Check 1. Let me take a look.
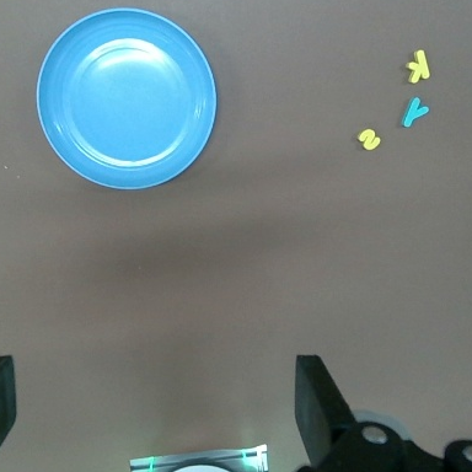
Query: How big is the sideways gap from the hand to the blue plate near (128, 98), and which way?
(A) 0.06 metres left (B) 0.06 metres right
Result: (A) 0.06 metres left
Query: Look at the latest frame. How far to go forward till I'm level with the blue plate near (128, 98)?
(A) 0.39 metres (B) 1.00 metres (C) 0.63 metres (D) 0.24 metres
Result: (A) 0.39 metres
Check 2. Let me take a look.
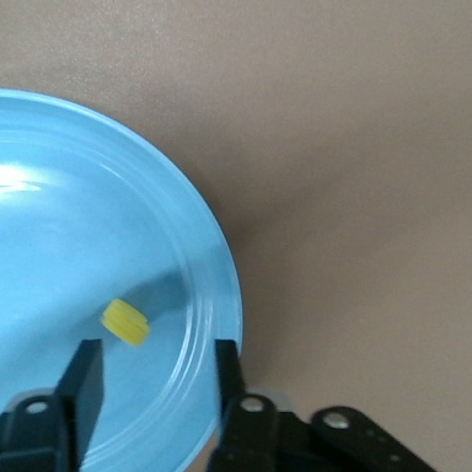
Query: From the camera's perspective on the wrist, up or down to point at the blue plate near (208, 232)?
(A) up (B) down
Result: (A) up
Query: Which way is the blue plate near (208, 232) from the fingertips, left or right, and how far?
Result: 0.02 metres right
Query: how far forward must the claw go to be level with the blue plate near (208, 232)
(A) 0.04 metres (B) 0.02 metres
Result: (A) 0.04 metres
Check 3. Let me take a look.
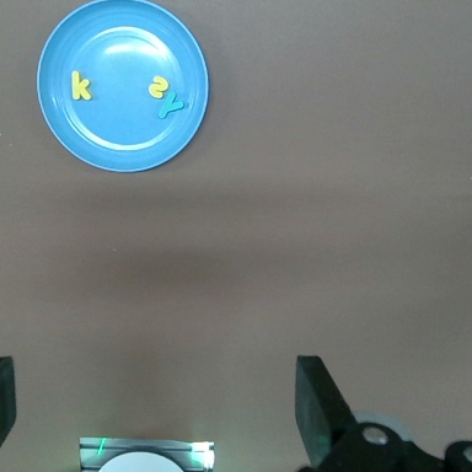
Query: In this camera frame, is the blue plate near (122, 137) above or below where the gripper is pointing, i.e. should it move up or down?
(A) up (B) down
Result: (A) up
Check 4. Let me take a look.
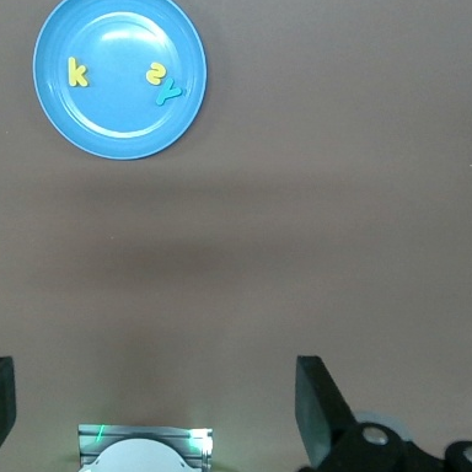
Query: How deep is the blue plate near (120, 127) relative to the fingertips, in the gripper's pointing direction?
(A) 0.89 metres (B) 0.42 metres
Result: (B) 0.42 metres
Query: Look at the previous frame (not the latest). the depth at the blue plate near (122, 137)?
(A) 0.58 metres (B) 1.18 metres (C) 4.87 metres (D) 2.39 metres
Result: (A) 0.58 metres
